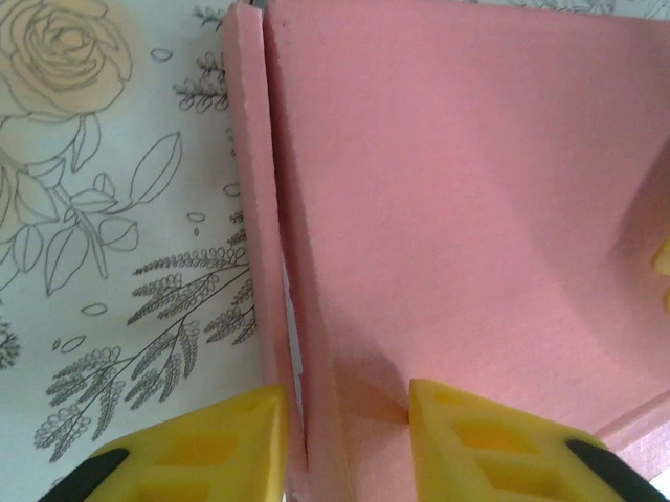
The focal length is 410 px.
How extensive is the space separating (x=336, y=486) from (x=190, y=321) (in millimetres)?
59

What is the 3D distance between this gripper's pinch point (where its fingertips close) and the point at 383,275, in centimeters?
3.0

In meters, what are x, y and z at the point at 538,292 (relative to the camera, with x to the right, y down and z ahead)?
(0.060, 0.012, 0.122)

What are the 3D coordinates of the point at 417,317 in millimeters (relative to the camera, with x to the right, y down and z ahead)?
(20, 16, 102)

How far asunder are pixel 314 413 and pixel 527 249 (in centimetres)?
7.5

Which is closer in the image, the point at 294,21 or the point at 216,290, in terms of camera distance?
the point at 294,21

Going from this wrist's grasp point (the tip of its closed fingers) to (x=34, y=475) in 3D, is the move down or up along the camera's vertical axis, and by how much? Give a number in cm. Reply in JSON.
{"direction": "down", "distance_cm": 2.4}

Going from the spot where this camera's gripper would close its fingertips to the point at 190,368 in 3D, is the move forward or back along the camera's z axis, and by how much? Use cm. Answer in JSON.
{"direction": "forward", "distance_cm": 2.5}

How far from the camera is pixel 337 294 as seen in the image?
0.092m

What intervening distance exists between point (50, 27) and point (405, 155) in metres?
0.083

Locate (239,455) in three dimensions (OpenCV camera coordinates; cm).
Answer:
(-1.5, 3.2, 6.3)

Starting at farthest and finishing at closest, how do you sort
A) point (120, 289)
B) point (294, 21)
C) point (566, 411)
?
point (566, 411) > point (120, 289) > point (294, 21)

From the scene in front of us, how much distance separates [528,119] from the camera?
0.376 feet

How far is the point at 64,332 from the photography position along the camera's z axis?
0.102 metres

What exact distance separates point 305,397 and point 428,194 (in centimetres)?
6.0

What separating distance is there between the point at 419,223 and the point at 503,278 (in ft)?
0.110

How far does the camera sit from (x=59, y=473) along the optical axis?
10.9cm

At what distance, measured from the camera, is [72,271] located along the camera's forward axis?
0.327 ft

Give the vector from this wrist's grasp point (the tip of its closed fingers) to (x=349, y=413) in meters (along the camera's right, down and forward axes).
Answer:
(0.001, 0.003, 0.001)

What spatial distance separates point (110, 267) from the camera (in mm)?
103

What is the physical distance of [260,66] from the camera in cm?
8.4

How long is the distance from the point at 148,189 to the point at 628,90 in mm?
153

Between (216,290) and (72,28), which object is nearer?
(72,28)

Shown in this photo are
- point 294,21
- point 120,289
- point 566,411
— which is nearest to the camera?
point 294,21

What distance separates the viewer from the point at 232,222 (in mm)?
115

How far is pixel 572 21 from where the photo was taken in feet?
0.397

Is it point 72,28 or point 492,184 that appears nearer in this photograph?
point 72,28
